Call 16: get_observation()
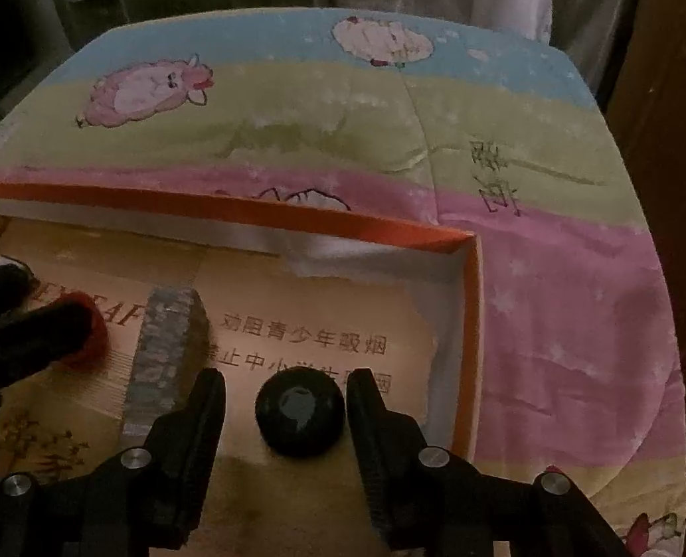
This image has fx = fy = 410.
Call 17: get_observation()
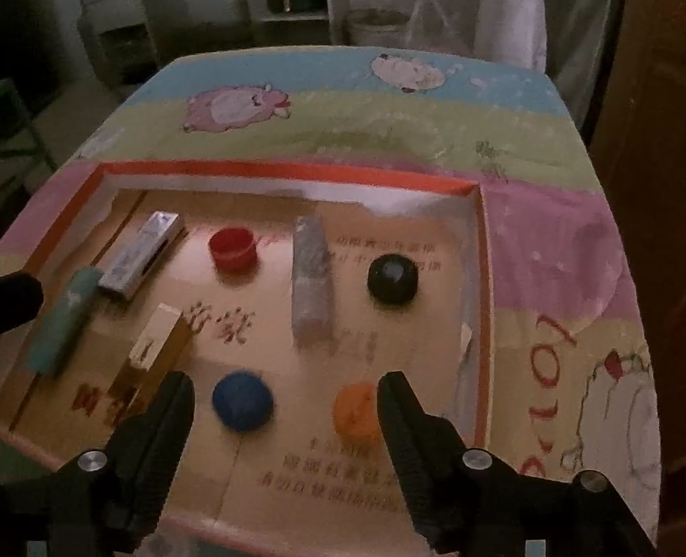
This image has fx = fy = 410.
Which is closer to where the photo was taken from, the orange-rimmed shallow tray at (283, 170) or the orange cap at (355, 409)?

the orange cap

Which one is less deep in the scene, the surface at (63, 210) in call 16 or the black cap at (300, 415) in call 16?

the black cap at (300, 415) in call 16

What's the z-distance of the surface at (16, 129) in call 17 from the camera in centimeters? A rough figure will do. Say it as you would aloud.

one hundred seventy centimetres

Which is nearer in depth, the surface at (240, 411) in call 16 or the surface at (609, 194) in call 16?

the surface at (240, 411) in call 16

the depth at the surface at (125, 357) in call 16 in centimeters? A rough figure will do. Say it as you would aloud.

fifteen centimetres

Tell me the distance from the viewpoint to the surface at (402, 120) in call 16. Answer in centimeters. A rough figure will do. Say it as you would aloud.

twenty-four centimetres

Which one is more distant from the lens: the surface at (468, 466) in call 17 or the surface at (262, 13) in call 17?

the surface at (262, 13) in call 17

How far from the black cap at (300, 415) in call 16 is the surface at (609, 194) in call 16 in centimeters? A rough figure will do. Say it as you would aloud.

twenty-two centimetres

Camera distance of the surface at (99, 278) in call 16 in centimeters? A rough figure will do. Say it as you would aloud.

seventeen centimetres

